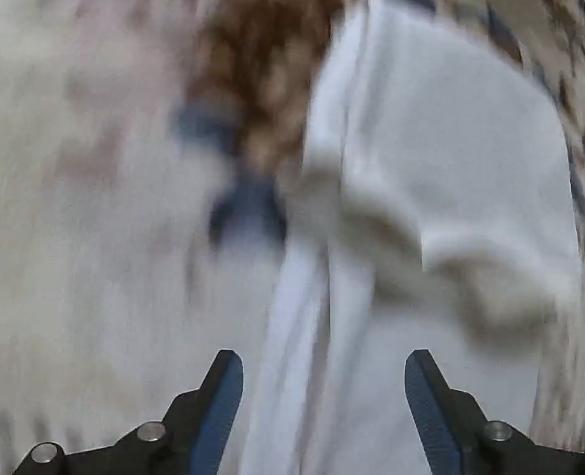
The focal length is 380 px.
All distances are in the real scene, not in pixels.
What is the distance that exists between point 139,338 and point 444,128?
0.184 metres

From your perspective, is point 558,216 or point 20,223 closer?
point 20,223

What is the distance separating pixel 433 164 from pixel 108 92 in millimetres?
169

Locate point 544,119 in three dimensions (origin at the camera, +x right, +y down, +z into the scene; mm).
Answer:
(159, -79, 194)

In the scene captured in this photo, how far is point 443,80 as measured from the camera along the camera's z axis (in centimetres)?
18.6

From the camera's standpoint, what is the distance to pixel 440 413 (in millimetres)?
76

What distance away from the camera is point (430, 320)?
199mm

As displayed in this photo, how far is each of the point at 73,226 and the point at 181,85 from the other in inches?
3.37

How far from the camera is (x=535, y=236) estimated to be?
0.181 m

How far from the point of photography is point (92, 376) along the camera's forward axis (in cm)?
14.5

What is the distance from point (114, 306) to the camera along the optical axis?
0.500 feet

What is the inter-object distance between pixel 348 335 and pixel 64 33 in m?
0.223

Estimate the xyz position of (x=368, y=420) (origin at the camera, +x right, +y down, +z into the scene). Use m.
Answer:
(0.039, 0.097, 0.182)

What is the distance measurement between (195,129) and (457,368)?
0.652ft

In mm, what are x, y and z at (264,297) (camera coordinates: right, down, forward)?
(-13, 28, 176)

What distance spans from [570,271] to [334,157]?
15.7 cm

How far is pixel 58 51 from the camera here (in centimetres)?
15.3

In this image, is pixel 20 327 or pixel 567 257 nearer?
pixel 20 327

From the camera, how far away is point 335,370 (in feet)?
0.589

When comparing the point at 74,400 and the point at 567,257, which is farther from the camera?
the point at 567,257

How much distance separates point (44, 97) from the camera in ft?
0.490
